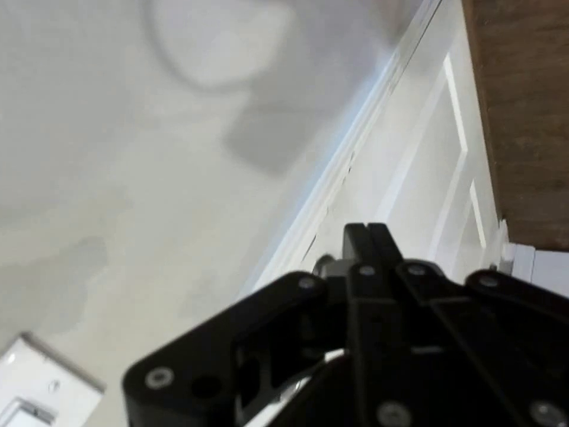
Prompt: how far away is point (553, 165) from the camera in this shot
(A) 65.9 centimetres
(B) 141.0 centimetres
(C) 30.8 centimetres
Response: B

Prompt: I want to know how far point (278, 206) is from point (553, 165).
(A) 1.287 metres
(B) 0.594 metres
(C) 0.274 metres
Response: A

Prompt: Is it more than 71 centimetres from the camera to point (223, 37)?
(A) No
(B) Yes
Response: A

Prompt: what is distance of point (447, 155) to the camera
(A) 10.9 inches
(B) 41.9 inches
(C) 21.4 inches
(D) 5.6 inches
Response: B

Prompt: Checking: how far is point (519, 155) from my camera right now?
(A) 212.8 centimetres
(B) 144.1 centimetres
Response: B

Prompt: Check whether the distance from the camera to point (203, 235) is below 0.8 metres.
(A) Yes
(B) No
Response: A

